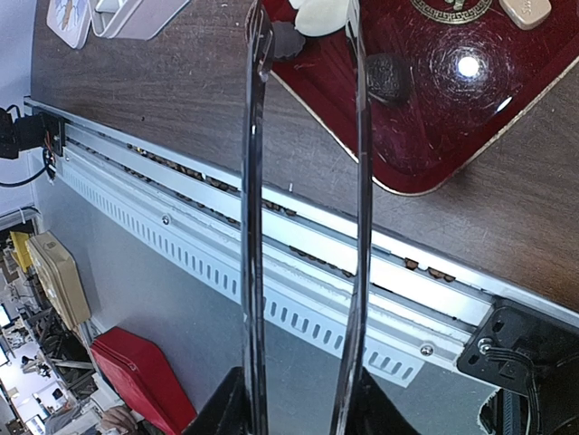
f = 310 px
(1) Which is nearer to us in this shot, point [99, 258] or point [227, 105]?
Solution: point [227, 105]
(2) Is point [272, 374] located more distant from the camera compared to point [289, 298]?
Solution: yes
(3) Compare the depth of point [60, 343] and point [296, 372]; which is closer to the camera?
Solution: point [296, 372]
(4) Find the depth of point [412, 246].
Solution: 19.6 cm
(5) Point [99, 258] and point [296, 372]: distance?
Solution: 37.5 cm
